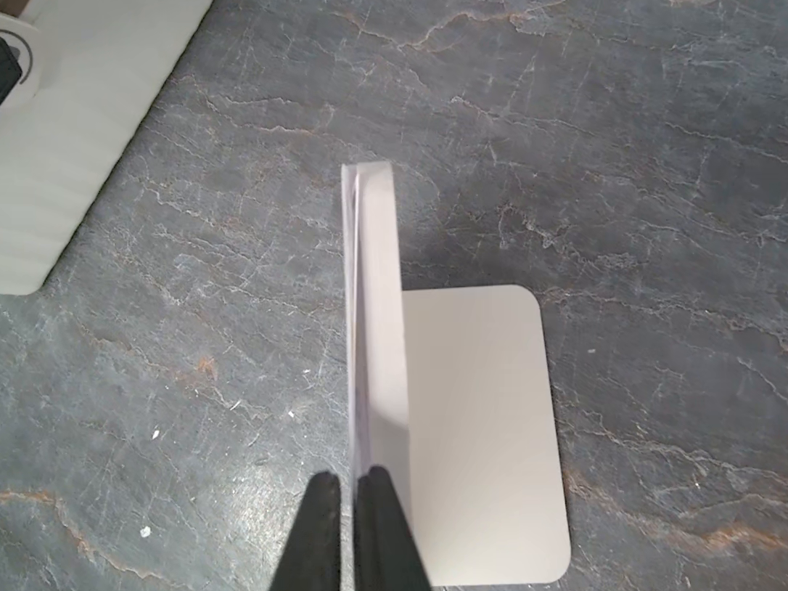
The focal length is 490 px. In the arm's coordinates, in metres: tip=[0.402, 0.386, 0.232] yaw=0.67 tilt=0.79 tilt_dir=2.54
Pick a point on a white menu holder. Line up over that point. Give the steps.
White menu holder: at (487, 414)
Going straight down, the gripper lands at: (452, 429)
Error right in the picture ≈ 0.020 m
Error up in the picture ≈ 0.008 m
Picture right, in the arm's axes = (cos(yaw), sin(yaw)) = (cos(0.67), sin(0.67)) = (0.784, 0.621)
Picture up, in the arm's axes = (-sin(yaw), cos(yaw)) = (-0.621, 0.784)
Move = error right × picture right + error up × picture up = 0.020 × (0.784, 0.621) + 0.008 × (-0.621, 0.784) = (0.011, 0.019) m
New position = tip + move = (0.402, 0.386) + (0.011, 0.019) = (0.413, 0.405) m
Length of the move = √(0.011² + 0.019²) = 0.022 m
Lined up before moving (within 0.02 m)? 0.022 ≥ 0.02, so no
